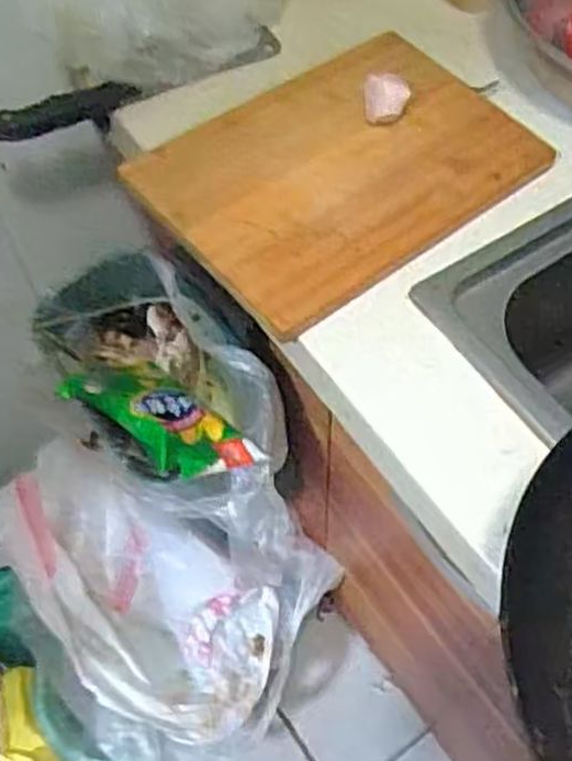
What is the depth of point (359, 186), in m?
0.70
